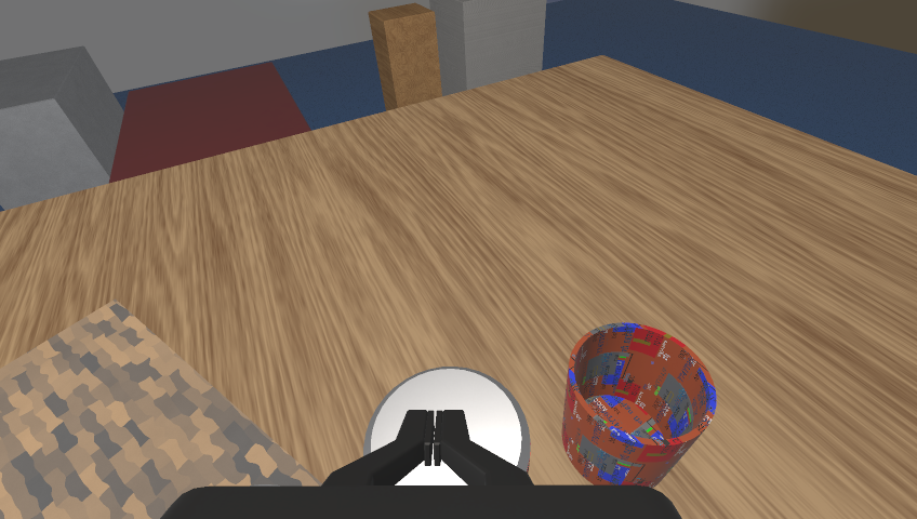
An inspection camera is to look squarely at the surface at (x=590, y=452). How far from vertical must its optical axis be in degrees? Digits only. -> 87
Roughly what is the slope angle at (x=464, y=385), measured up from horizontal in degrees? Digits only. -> 0
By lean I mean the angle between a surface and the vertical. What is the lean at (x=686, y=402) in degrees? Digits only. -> 3
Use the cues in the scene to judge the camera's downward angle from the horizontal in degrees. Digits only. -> 42
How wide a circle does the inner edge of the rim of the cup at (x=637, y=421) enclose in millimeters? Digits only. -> 71
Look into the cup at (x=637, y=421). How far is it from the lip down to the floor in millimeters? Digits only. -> 74
